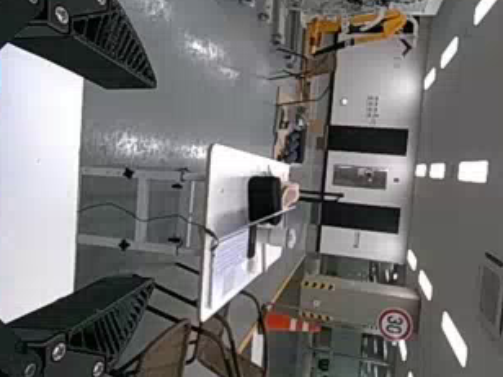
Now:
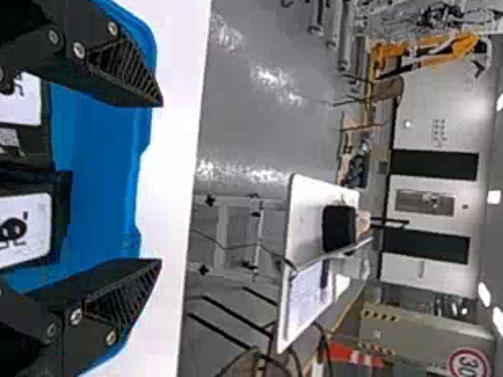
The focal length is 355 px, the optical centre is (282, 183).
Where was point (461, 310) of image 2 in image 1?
[392, 276]
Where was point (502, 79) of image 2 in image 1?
[428, 58]
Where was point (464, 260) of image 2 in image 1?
[395, 229]
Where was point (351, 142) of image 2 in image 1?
[288, 118]
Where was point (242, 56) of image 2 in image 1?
[165, 23]
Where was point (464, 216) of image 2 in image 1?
[395, 189]
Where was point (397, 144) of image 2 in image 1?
[334, 120]
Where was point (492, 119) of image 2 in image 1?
[420, 97]
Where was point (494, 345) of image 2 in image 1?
[418, 303]
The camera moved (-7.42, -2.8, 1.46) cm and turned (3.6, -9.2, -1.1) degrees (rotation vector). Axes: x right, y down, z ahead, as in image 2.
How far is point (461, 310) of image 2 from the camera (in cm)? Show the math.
Match in image 1: (392, 276)
Lens distortion: small
Corrected for the turn = (392, 276) rotated by (-3.6, 9.2, 1.1) degrees = (459, 310)
Parallax in x = 459 − 461 = -2 px, too small to triangulate
Estimated depth ≈ 892.1 cm
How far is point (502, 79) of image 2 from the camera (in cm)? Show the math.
Match in image 1: (428, 58)
Lens distortion: small
Corrected for the turn = (428, 58) rotated by (-3.6, 9.2, 1.1) degrees = (498, 77)
Parallax in x = 498 − 502 = -4 px, too small to triangulate
Estimated depth ≈ 841.0 cm
